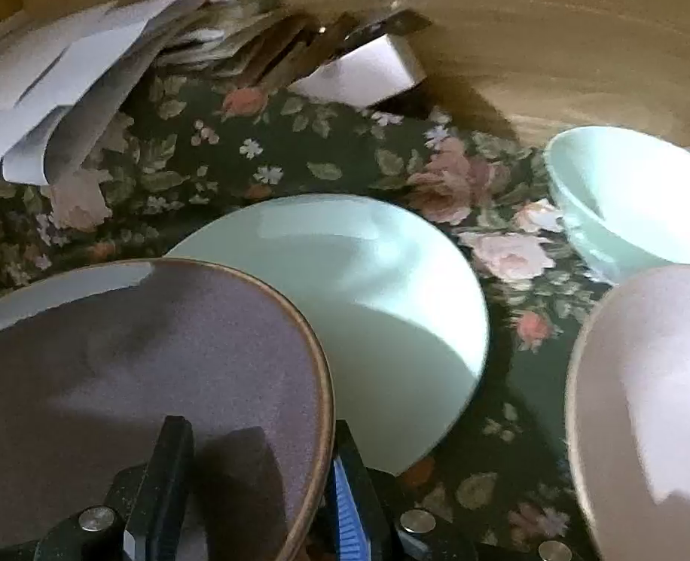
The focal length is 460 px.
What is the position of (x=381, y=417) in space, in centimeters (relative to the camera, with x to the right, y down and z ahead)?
(1.7, 5.7, 19.1)

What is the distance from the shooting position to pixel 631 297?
0.16 meters

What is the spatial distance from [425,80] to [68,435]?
0.998ft

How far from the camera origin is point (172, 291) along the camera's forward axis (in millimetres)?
167

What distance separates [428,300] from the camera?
0.23 m

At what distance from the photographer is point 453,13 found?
10.48 inches

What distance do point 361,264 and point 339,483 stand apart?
170mm

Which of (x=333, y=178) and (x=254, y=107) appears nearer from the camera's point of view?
(x=254, y=107)

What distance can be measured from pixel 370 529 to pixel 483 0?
0.30 meters

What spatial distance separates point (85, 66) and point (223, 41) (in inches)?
2.94

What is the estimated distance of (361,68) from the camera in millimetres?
243

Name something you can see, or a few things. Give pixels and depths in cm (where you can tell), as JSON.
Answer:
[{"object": "mint plate", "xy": [377, 318], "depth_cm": 23.0}, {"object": "mint bowl", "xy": [648, 205]}]

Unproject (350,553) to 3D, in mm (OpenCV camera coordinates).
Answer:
(3, 51, 78)

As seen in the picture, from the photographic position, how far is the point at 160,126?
22.9 cm

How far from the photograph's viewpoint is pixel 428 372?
0.656 ft

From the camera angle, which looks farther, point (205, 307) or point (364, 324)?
point (364, 324)

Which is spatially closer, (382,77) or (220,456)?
(220,456)

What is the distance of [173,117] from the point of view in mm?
227
